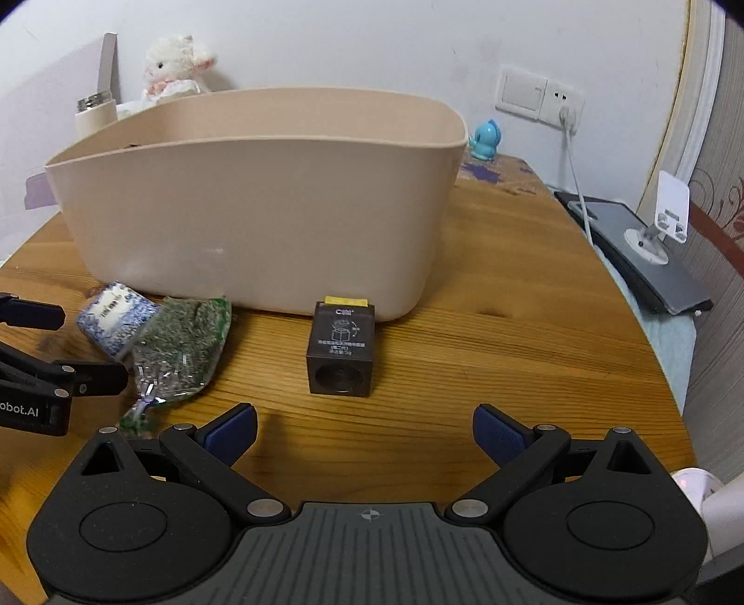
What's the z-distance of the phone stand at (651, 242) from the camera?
It's about 45.4 centimeters away.
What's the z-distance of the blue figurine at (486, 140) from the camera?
It's about 49.4 centimeters away.
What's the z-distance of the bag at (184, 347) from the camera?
It's about 16.6 centimeters away.
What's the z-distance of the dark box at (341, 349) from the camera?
It's about 16.6 centimeters away.
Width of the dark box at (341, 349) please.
Looks like 3.2 centimeters.
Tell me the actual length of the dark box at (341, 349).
Somewhere around 5.3 centimeters.
